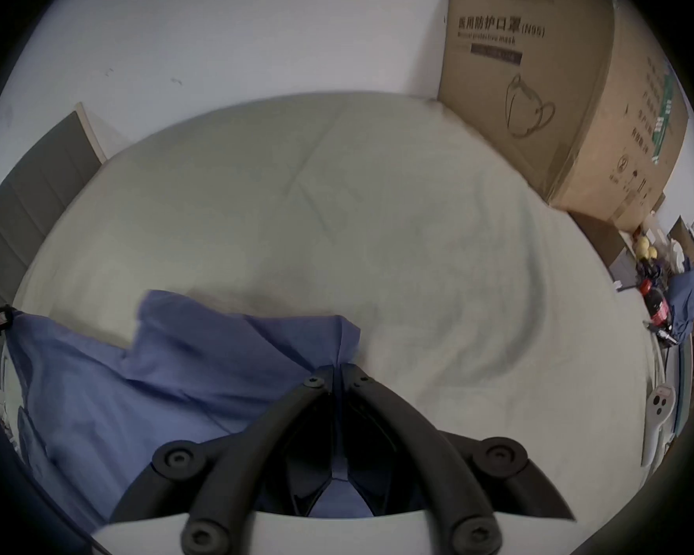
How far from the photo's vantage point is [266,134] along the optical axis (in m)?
0.334

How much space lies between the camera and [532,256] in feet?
0.619

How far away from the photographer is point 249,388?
12.0 cm

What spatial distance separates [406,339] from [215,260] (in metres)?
0.175

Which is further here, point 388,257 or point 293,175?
point 293,175

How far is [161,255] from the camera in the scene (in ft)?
0.613

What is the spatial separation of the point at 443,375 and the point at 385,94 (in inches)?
29.15

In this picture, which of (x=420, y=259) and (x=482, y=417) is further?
(x=420, y=259)

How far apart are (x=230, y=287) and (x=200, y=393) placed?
8.8 cm

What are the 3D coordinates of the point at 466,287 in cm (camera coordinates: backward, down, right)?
(-17.0, 0.9, 10.0)

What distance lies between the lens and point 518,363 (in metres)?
0.134

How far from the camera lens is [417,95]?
56.9cm

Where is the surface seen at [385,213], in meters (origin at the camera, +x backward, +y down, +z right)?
(-0.213, -0.064, 0.038)

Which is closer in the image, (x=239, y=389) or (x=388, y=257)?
(x=239, y=389)

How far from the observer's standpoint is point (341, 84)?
1.812ft

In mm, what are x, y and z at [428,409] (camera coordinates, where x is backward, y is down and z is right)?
(-123, 85, 53)

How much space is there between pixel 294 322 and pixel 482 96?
1.943 feet

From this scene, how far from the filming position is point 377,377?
135 millimetres

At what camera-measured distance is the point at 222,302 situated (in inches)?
6.32

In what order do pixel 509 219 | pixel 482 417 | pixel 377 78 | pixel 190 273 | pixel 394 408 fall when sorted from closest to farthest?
pixel 394 408 → pixel 482 417 → pixel 190 273 → pixel 509 219 → pixel 377 78

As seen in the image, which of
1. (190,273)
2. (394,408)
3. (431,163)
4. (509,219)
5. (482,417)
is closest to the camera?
(394,408)

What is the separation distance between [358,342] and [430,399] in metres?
0.062

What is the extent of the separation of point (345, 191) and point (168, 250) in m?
0.207
